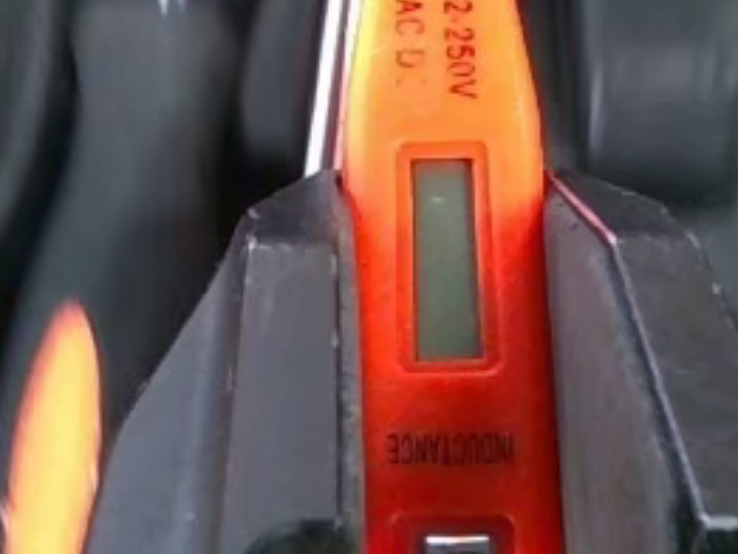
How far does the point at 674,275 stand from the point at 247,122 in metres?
0.067

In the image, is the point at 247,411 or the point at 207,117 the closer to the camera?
the point at 247,411

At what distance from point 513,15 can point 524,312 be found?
0.026 metres

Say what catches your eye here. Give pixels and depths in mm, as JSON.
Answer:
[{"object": "small orange tester screwdriver", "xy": [425, 66], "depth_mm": 92}]

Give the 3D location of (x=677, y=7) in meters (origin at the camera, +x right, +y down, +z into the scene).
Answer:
(0.034, -0.030, 0.123)

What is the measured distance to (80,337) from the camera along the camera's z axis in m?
0.115

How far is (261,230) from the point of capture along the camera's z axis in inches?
3.36

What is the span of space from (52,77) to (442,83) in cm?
5.9

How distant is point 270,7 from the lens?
134 millimetres

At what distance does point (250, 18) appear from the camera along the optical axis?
0.135 m

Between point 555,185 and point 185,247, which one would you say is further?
point 185,247

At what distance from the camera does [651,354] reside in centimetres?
6.9

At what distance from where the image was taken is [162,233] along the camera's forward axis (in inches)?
4.75

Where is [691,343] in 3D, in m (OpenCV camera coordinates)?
(0.020, 0.004, 0.070)

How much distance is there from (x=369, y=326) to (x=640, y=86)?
5.2cm

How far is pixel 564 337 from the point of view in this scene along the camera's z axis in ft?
0.276

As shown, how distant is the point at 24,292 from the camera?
0.122 meters

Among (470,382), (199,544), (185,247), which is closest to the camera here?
(199,544)
